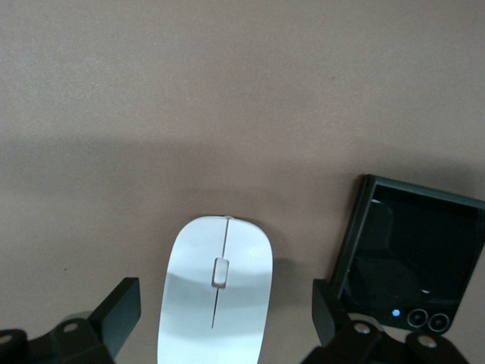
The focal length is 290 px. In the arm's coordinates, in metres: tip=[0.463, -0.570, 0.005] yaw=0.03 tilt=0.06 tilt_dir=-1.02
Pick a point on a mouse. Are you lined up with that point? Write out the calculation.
Mouse: at (220, 269)
Going straight down, the gripper lands at: (226, 296)
Offset right in the picture ≈ -0.002 m
Offset up in the picture ≈ 0.021 m
Picture right, in the arm's axes = (cos(yaw), sin(yaw)) = (cos(0.03), sin(0.03)) = (1.000, 0.030)
Picture up, in the arm's axes = (-sin(yaw), cos(yaw)) = (-0.030, 1.000)
Move = offset right × picture right + offset up × picture up = -0.002 × (1.000, 0.030) + 0.021 × (-0.030, 1.000) = (-0.003, 0.021) m
Target = tip + move = (0.463, -0.570) + (-0.003, 0.021) = (0.460, -0.549) m
Distance to move = √((-0.003)² + 0.021²) = 0.021 m
Lined up (within 0.02 m)? 0.021 ≥ 0.02, so no
